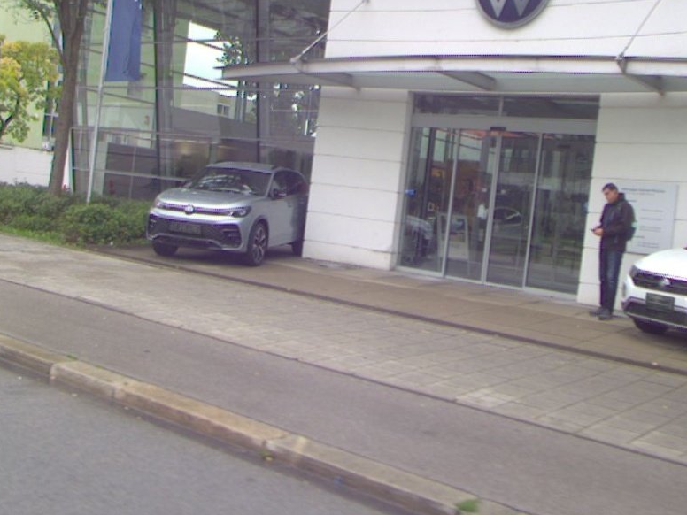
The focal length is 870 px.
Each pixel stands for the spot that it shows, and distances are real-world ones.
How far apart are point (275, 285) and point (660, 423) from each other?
22.3 feet

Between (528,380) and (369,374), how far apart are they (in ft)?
4.84

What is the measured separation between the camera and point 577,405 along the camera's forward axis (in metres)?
7.17

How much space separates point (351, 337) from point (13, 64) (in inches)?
1084

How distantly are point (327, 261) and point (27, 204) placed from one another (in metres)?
6.03

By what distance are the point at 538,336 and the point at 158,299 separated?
452 centimetres

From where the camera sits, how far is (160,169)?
2229 cm

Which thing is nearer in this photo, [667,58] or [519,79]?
[667,58]

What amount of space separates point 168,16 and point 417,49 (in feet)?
29.5

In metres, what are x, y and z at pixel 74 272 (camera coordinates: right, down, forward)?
(-3.70, 0.20, 12.01)

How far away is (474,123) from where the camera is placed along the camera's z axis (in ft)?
48.6

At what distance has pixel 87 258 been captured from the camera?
45.1 ft

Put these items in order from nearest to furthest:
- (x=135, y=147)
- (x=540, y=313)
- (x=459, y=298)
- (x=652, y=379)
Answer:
(x=652, y=379), (x=540, y=313), (x=459, y=298), (x=135, y=147)

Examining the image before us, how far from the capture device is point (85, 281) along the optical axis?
11186mm

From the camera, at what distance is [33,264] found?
12564 mm

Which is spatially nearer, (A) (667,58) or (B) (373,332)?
(B) (373,332)

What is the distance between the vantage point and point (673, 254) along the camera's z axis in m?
10.8

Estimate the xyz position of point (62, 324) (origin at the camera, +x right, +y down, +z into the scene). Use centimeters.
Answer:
(-270, 61, 842)

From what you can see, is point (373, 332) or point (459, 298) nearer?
point (373, 332)

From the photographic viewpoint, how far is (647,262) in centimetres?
1061

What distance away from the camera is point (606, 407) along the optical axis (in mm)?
7182

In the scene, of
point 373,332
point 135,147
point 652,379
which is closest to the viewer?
point 652,379

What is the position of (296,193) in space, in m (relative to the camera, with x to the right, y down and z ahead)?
(-0.90, -1.19, 16.66)
